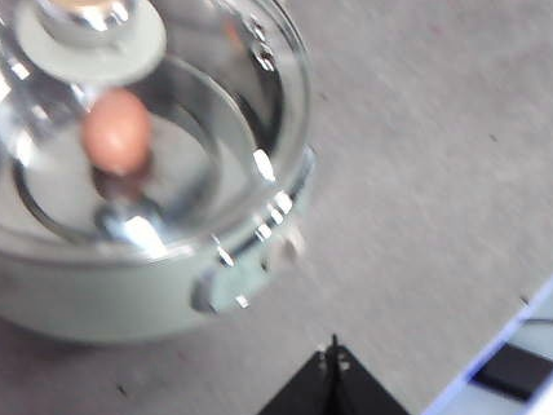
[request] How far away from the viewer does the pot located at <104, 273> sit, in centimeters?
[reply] approximately 29.9 cm
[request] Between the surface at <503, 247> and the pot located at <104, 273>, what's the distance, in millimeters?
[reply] approximately 343 mm
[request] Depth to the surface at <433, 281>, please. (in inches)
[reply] approximately 18.5 in
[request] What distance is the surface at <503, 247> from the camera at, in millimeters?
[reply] approximately 495 mm
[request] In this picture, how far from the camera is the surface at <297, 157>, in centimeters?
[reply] approximately 34.8 cm
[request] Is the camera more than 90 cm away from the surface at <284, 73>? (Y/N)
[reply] N
